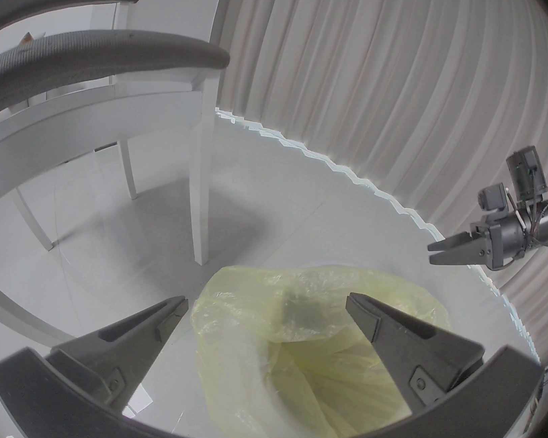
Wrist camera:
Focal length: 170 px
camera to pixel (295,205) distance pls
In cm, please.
Around 73.6 cm.

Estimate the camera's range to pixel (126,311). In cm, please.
Around 27.5 cm.

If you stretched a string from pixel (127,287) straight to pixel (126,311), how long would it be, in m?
It's about 0.060 m.

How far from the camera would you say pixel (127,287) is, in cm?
31.2 cm, roughly.

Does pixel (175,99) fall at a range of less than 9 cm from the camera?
nope

